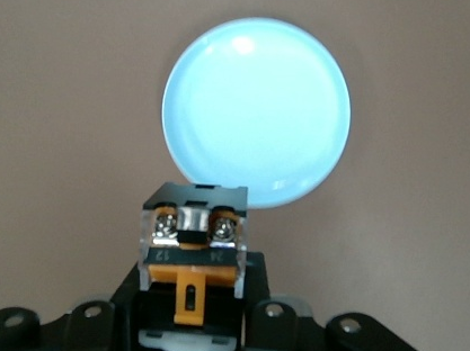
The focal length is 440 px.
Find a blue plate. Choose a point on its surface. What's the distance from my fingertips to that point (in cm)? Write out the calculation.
Where the fingertips would meet: at (199, 292), depth ≈ 16.4 cm
Blue plate: at (257, 105), depth ≈ 44.7 cm
Ahead = object depth - fingertip depth = 44.7 - 16.4 = 28.3 cm
Right of the fingertips ≈ 4.2 cm
Down from the fingertips ≈ -8.5 cm
Total distance = √(ahead² + right² + down²) = √(28.3² + 4.2² + (-8.5)²) = 29.8 cm
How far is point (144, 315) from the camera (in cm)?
12.6
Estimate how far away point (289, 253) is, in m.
0.471
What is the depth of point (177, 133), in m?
0.448
